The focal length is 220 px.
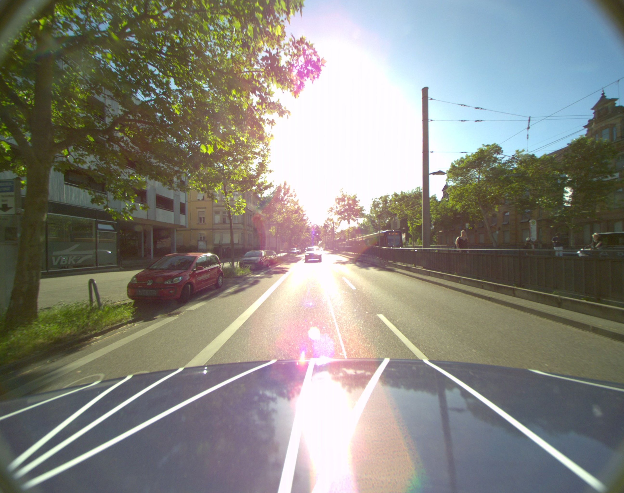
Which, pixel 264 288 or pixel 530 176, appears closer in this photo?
pixel 264 288

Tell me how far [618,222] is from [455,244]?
37.7m

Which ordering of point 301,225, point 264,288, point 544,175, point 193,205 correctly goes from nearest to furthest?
1. point 264,288
2. point 544,175
3. point 193,205
4. point 301,225

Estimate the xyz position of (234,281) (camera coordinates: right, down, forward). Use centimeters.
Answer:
(-422, 171, 1169)

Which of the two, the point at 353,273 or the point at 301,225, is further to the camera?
the point at 301,225

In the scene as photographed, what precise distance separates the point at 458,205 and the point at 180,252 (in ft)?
151

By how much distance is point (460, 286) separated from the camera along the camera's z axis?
742cm

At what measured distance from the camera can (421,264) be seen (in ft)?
34.3

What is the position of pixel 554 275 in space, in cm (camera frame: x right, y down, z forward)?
(505, 54, 458)

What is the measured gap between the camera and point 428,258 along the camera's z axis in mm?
9725

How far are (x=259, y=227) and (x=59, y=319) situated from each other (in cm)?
5106

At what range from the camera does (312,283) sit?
33.6 ft

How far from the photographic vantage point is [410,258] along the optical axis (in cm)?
1160

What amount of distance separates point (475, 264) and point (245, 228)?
3950cm

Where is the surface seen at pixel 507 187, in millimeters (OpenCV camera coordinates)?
(25651, -8118, 28880)

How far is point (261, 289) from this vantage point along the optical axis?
9250 mm

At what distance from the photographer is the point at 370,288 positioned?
8.58m

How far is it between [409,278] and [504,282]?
4.50 metres

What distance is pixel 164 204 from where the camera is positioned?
2530cm

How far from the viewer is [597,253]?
13450mm

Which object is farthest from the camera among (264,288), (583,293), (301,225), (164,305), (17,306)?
(301,225)

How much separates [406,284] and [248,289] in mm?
6614
